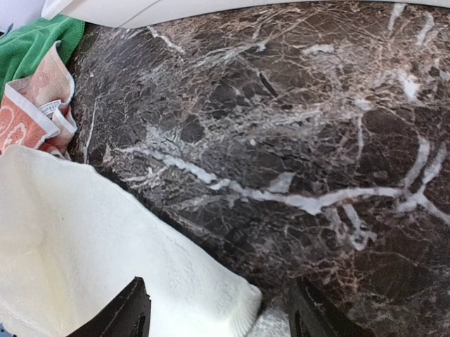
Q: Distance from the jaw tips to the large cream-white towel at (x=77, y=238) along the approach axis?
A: ~6.8 cm
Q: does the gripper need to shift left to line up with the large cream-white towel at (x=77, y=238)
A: Yes
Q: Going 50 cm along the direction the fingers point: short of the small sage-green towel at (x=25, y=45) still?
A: No
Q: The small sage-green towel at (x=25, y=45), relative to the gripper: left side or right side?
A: Left
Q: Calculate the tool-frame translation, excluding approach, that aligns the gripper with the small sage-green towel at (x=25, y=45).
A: Left 27.9 cm / up 14.5 cm
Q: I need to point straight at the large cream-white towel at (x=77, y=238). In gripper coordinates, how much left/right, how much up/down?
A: Left 11.9 cm / down 4.0 cm
